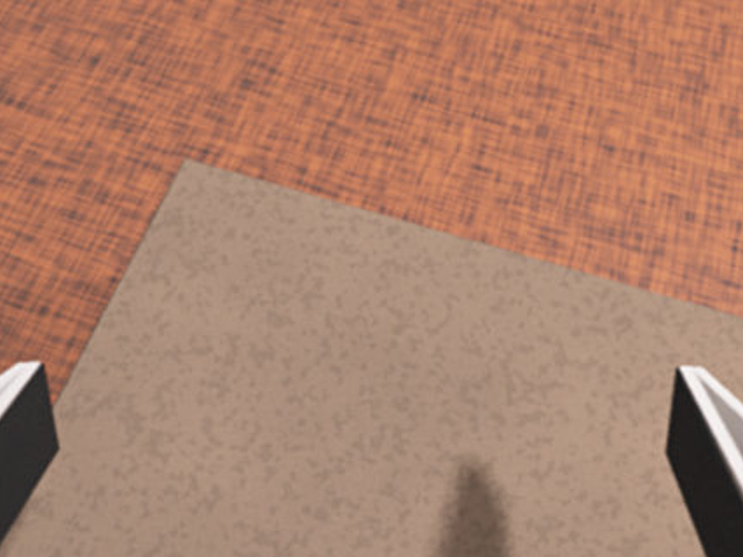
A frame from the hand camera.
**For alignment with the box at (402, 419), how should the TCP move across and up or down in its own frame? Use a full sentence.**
To point right at the box at (402, 419), I need to shift 0.4 cm right and 4.1 cm down.

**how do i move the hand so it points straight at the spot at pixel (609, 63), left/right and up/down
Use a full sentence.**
Depth aside, aligning with the spot at pixel (609, 63) needs a move of 8.1 cm right and 0.1 cm up.

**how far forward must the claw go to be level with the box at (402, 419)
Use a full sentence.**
The box at (402, 419) lies ahead of the gripper tips, along the gripper axis, by 5.3 cm.

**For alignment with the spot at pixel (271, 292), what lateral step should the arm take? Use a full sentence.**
Measured left/right from the fingertips, the spot at pixel (271, 292) sits 2.8 cm left.

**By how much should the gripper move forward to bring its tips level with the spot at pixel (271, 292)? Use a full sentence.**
For the fingertips to be even with the spot at pixel (271, 292), the arm must advance 7.6 cm.

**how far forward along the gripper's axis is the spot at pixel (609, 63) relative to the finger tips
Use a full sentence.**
To be level with the spot at pixel (609, 63), the gripper must still advance 22.3 cm.

